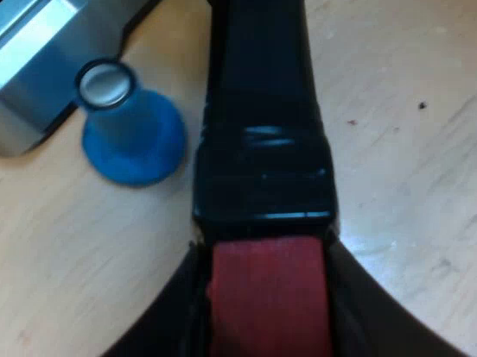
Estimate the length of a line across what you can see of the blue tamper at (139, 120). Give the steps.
Actual size: about 4.6 cm
Edge pixels: (84, 127), (180, 116)
Size in the image = sqrt((180 - 84)^2 + (127 - 116)^2) = 97 px
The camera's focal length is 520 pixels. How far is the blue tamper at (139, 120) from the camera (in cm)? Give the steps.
Depth = focal length * actual size / size in the image = 520 * 4.6 / 97 = 24.7 cm
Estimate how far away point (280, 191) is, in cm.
9.0
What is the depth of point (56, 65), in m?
0.238
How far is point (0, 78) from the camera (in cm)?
22.0
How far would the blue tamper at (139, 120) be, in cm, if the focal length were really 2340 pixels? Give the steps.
Depth = focal length * actual size / size in the image = 2340 * 4.6 / 97 = 111.0 cm
